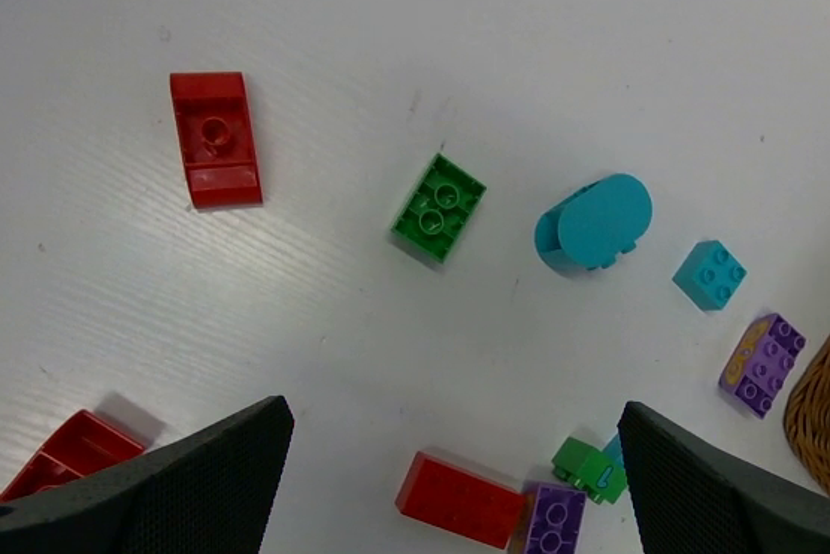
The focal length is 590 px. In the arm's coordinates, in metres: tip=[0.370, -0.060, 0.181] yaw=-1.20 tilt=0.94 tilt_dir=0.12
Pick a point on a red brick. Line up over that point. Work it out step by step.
Red brick: pixel (459, 500)
Spot straight below the gripper: (361, 376)
Gap right in the image ≈ 0.051 m
Gap up in the image ≈ -0.066 m
Image right, in the arm's axes = (cos(yaw), sin(yaw)) = (cos(-1.20), sin(-1.20)) = (0.362, -0.932)
Image up, in the arm's axes = (-sin(yaw), cos(yaw)) = (0.932, 0.362)
Move = gap right × image right + gap up × image up = 0.051 × (0.362, -0.932) + (-0.066) × (0.932, 0.362) = (-0.043, -0.071) m
New position = tip + move = (0.370, -0.060) + (-0.043, -0.071) = (0.327, -0.131) m
Length of the move = √((-0.043)² + (-0.071)²) = 0.083 m
Already lined up (within 0.02 m)? 0.083 ≥ 0.02, so no
